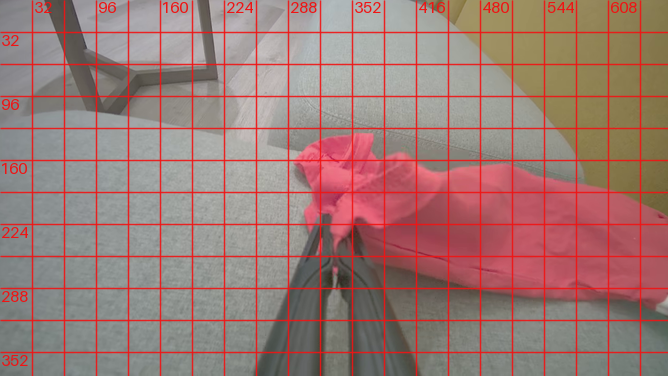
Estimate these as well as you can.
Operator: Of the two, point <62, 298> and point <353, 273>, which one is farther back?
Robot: Point <62, 298>
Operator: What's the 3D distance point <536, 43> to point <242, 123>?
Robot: 87.3 centimeters
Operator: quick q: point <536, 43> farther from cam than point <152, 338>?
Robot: Yes
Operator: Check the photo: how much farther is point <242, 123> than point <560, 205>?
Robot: 64.3 centimeters
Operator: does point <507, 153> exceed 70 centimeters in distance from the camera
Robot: No
